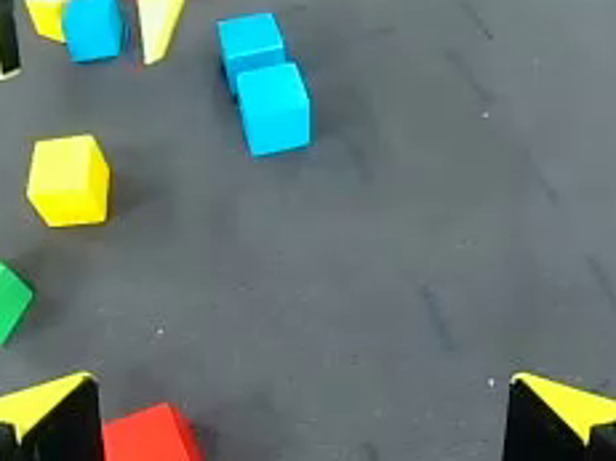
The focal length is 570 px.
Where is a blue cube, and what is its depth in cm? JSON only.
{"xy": [273, 99], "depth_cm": 25.7}
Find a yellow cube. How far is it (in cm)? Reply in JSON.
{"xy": [68, 177], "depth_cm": 23.1}
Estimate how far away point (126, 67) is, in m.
0.31
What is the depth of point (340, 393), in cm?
21.1
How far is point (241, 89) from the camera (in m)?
0.26
